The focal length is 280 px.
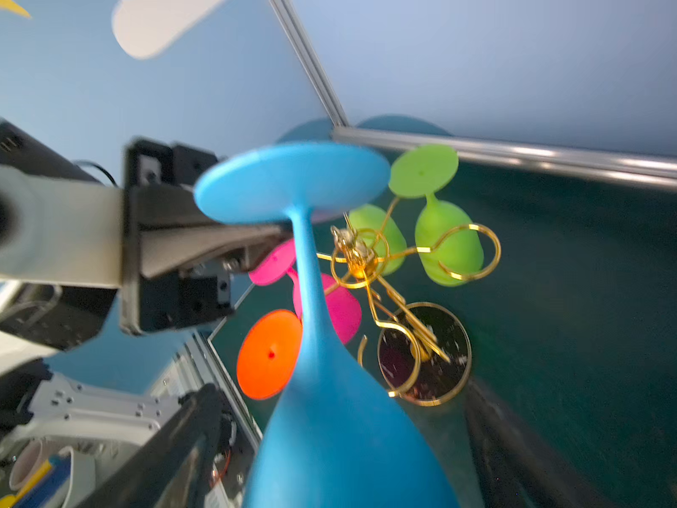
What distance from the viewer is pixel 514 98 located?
505 mm

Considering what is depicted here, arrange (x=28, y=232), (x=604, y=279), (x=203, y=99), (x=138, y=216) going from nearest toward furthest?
(x=28, y=232) → (x=138, y=216) → (x=604, y=279) → (x=203, y=99)

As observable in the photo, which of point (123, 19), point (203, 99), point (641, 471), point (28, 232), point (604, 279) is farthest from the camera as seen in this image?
point (203, 99)

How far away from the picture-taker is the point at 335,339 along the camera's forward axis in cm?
9.4

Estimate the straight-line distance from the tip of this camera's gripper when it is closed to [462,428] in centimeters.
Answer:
3.9

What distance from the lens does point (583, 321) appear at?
1.406ft

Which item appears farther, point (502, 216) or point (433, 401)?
point (502, 216)

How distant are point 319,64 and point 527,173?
57.8cm

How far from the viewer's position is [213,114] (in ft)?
2.185

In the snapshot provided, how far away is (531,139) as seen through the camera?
54.7 centimetres

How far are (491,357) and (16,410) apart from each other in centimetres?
63.2

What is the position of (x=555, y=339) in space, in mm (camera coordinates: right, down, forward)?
(320, 117, 434)

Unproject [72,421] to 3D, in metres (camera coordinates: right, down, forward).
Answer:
(-0.360, 0.210, 0.398)

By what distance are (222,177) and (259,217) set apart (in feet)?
0.090

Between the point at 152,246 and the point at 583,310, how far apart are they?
549 mm

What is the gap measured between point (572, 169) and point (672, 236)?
0.517 ft

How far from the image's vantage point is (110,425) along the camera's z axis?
434 millimetres

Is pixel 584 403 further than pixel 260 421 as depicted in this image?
No

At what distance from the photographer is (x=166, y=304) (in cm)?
14.7

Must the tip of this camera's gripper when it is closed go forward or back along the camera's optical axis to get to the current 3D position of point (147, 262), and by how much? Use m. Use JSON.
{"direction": "forward", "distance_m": 0.039}

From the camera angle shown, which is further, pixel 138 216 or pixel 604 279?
pixel 604 279

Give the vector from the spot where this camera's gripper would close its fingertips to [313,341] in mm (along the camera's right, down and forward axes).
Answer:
(-6, -18, -6)

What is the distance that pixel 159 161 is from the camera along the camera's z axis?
15.6 cm

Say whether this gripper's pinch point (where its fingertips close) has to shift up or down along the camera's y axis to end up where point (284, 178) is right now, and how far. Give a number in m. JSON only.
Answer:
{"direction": "up", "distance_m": 0.067}

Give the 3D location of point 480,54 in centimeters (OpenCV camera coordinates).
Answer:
(24.8, -32.7, 47.9)

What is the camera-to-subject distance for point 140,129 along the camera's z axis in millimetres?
587

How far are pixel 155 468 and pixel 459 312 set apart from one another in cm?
52.0
